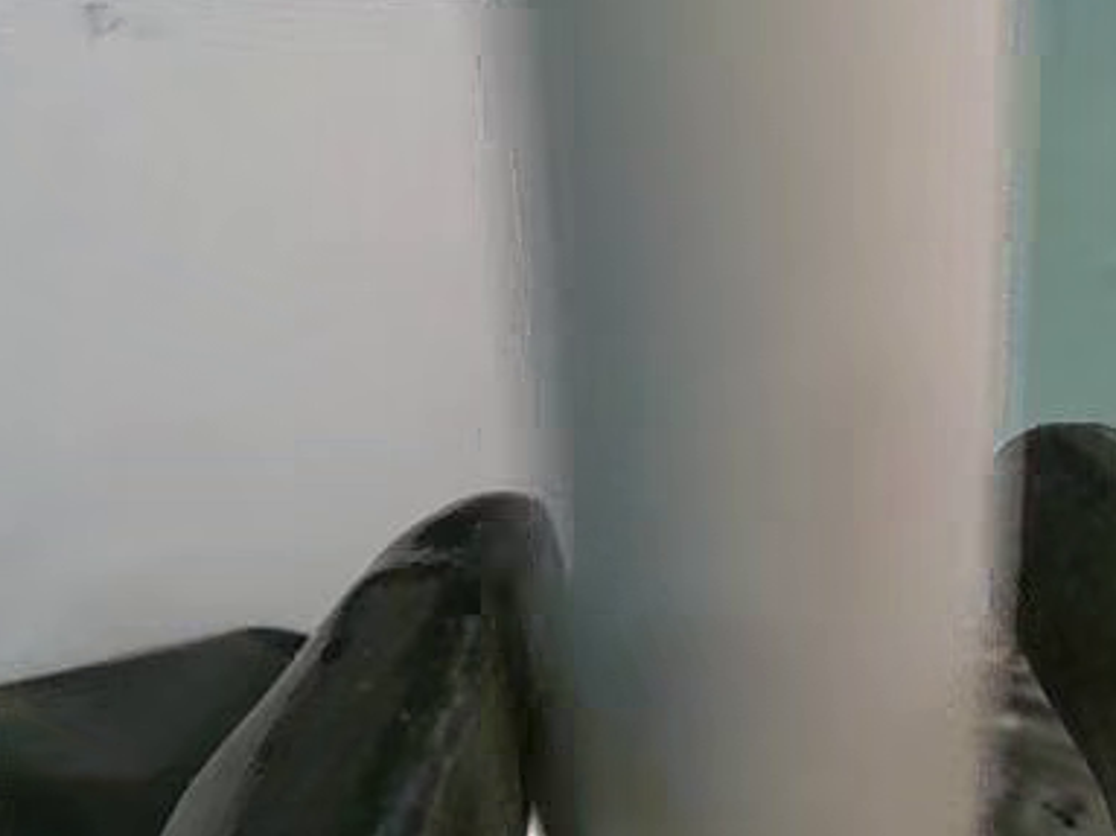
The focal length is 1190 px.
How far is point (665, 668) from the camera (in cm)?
7.6
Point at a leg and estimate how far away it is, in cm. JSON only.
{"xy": [770, 409], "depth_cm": 7.0}
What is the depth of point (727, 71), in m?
0.066
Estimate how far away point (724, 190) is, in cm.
6.7
